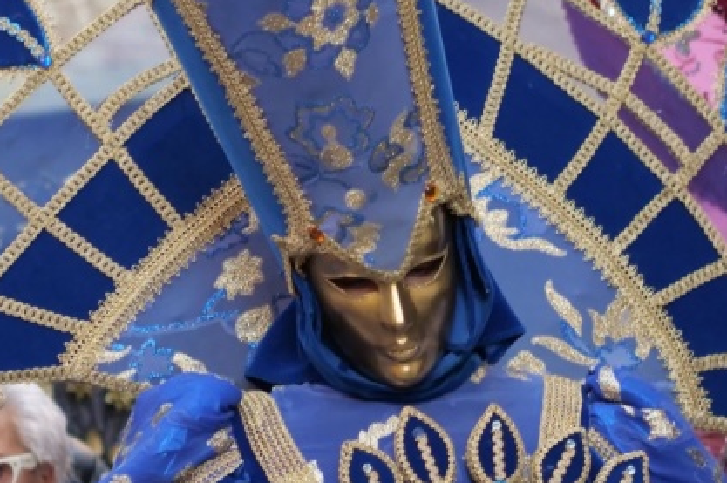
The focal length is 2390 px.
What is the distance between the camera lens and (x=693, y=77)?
3.62 m

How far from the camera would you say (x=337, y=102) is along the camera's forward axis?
109 inches

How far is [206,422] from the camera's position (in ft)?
9.20

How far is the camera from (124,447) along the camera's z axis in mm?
2875

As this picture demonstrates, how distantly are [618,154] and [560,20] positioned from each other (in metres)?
0.19

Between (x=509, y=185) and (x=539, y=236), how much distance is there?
76 millimetres

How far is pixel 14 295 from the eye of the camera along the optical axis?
2872mm

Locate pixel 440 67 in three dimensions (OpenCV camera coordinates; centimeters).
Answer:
(9, -21, 284)

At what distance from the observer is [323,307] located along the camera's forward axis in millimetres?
2839

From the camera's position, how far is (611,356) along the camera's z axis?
3093mm

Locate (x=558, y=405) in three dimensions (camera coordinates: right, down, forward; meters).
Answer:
(0.24, 0.20, 2.90)

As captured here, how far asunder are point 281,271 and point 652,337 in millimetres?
503

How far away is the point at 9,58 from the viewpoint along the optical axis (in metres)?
2.89

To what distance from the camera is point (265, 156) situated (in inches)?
110

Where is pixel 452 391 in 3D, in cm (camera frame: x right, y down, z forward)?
(11, 18, 290)

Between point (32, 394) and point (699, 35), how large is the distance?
114 centimetres

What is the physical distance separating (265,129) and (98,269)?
300 mm

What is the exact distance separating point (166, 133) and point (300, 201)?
26 centimetres
